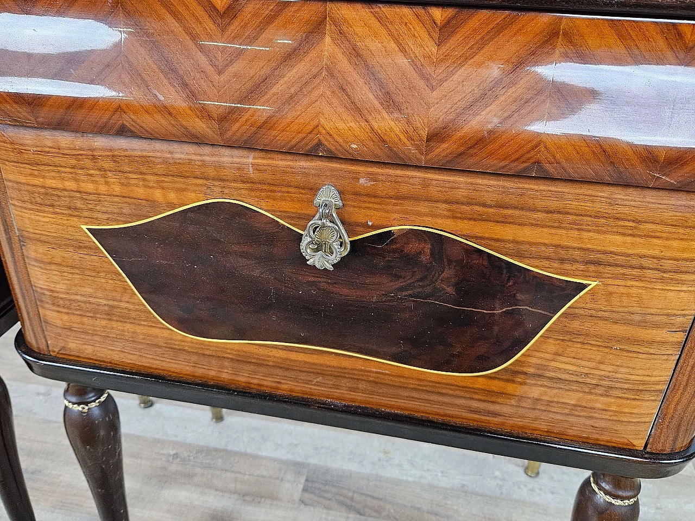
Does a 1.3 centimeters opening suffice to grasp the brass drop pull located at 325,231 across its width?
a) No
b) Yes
a
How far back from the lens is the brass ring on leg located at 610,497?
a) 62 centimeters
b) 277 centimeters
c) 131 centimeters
a
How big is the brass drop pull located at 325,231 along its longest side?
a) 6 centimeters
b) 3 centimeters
a
